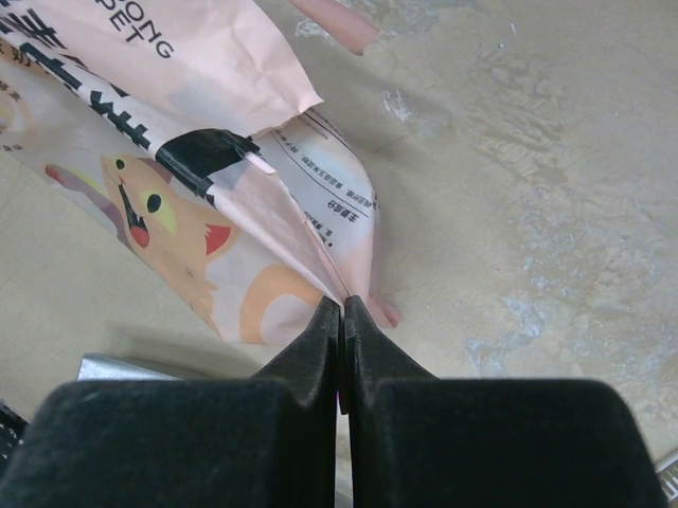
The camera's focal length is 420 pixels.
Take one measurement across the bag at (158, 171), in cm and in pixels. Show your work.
Actual size ≈ 16.4 cm
Edges: (37, 171), (364, 171)
Size in pixels = 364 − 37 = 327 px
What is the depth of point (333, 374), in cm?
8.1
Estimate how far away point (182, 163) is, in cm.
13.2
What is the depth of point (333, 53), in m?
0.274
